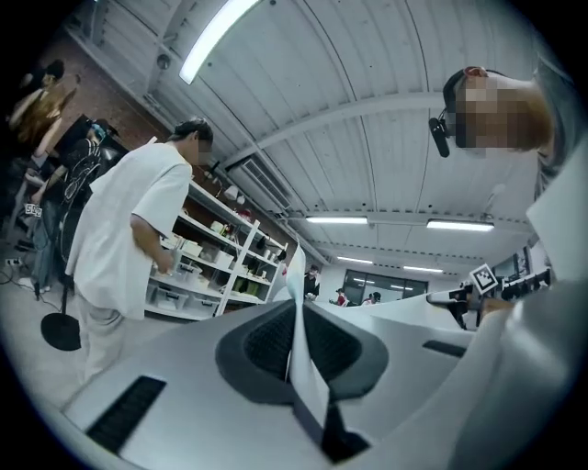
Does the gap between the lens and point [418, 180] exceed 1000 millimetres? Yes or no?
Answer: yes
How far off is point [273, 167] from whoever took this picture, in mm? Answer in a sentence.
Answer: Looking through the camera, point [273, 167] is about 2063 millimetres away.
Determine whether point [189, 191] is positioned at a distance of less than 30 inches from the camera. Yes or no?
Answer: no
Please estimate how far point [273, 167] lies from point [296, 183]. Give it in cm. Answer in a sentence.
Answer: distance from point [273, 167] to point [296, 183] is roughly 64.0 centimetres
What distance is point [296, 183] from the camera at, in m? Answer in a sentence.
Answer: Looking through the camera, point [296, 183] is about 2.586 metres away.
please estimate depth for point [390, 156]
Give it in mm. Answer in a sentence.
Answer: The range from the camera to point [390, 156] is 1437 millimetres.
